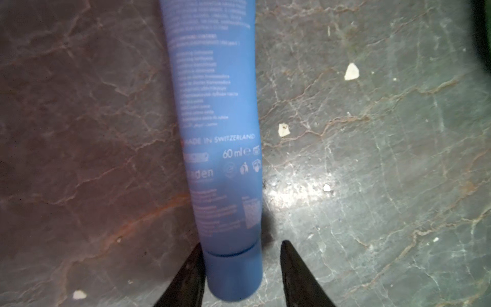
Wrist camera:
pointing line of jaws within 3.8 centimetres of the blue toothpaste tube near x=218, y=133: No.
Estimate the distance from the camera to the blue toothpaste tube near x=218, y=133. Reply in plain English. 7.0 centimetres from the camera.
